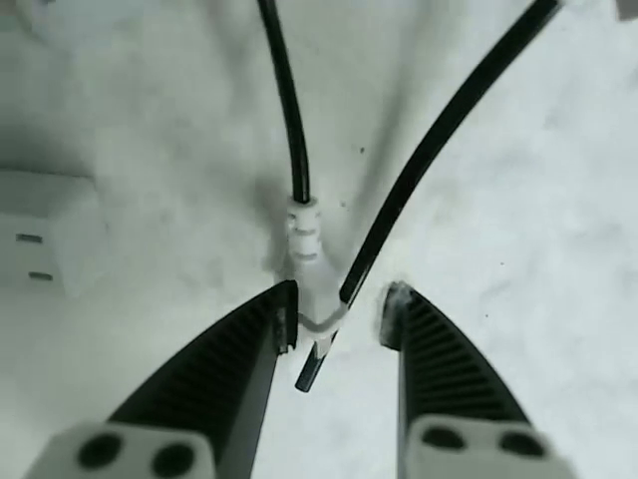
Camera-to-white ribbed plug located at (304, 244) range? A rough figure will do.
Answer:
12 cm
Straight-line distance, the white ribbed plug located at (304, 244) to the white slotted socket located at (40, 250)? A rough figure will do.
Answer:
7 cm
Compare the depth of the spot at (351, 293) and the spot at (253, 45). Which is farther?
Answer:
the spot at (351, 293)
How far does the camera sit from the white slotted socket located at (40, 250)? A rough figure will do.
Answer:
12 cm
